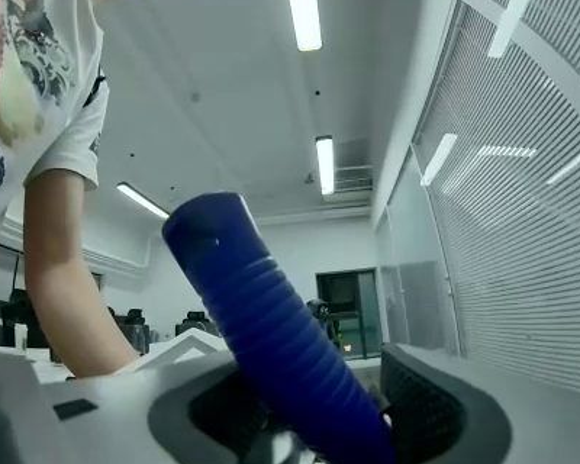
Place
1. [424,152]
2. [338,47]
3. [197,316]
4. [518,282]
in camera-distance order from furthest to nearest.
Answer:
[197,316] > [338,47] > [424,152] > [518,282]

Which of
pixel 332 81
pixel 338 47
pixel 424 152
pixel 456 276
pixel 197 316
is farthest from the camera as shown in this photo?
pixel 197 316

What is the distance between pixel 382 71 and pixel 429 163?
1.50 metres

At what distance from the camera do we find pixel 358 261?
160.48 inches

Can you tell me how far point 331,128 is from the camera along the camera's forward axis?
10.554 ft

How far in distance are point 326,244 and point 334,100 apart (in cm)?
259.3

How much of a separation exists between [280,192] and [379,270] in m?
2.57

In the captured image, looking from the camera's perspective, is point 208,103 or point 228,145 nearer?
point 208,103

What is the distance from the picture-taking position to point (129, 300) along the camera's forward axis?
435.6cm

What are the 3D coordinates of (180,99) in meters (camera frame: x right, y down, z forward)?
(-1.480, -1.721, 2.551)

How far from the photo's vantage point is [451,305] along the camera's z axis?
1.22m

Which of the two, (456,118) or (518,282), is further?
(456,118)

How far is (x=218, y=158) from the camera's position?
3.63 metres

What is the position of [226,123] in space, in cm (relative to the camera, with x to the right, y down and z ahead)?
(-95.2, -156.8, 302.8)

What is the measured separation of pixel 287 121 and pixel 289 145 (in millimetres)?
506

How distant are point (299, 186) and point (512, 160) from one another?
13.083 feet

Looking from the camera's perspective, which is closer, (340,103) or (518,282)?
(518,282)

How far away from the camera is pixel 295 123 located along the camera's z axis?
10.169 feet

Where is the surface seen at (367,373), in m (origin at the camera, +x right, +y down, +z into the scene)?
(1.189, 2.303, 2.999)

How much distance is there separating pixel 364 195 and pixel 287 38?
2.84 m

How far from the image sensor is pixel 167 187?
4184mm

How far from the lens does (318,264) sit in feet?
13.81

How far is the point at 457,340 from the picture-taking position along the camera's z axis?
1108mm
